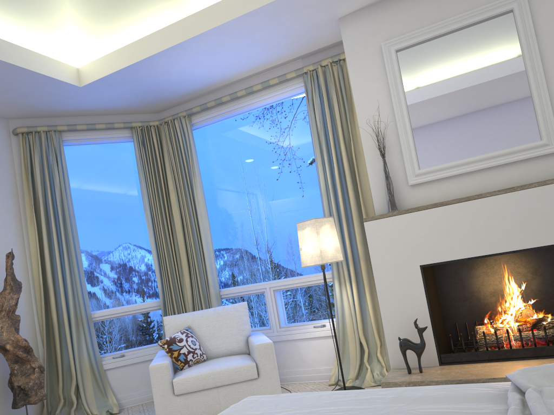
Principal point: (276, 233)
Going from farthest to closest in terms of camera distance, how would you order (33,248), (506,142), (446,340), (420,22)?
(33,248) → (446,340) → (420,22) → (506,142)

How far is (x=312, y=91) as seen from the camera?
3661 millimetres

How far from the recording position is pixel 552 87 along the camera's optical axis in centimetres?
269

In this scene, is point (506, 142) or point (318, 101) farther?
point (318, 101)

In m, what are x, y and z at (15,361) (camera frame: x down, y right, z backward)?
(0.91, -1.85, -3.40)

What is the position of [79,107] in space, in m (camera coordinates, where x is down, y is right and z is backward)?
(-1.04, -1.63, -3.96)

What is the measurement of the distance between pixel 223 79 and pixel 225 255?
4.82 feet

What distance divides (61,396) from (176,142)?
2273 millimetres

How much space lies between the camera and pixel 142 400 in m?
4.00

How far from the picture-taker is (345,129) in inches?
140

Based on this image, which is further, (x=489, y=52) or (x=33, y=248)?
(x=33, y=248)

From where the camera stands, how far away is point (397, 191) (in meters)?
3.07

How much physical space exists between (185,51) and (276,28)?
2.12ft

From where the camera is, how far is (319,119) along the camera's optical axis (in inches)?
143

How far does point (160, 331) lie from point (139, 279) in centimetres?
49

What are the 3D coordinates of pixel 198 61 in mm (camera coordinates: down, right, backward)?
(-1258, -572, -3503)

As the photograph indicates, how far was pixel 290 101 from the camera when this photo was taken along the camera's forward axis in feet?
12.8

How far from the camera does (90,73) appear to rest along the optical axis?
11.6ft

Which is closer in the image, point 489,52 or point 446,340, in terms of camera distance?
point 489,52

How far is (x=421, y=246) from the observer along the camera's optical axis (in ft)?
9.53

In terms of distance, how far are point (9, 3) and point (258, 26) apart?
158 cm

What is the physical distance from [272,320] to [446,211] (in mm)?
1697

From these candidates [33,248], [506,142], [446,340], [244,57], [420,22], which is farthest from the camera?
[33,248]
